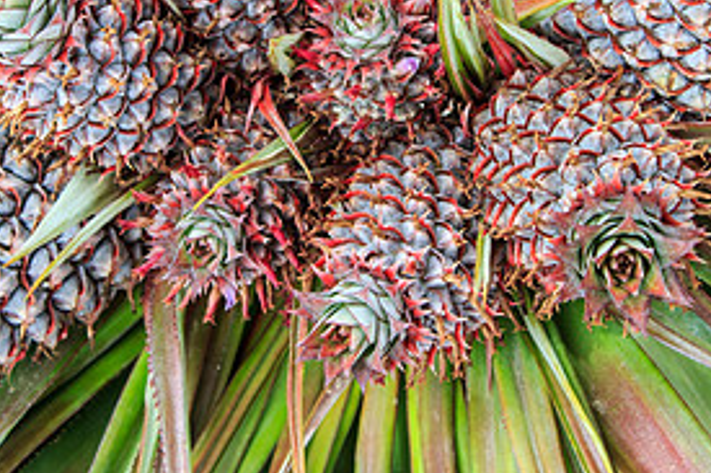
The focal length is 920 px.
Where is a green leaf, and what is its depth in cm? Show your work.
Location: (71, 210)
Opposite edges: (9, 262), (112, 174)
Span in the image = √((112 − 9)² + (262 − 174)²) = 135 px
Real span ≈ 5.2 cm
Depth = focal length × real span / span in the image = 920 × 5.2 / 135 = 35.4 cm
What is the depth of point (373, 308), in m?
0.334
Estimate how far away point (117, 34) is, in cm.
35.2
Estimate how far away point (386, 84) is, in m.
0.351
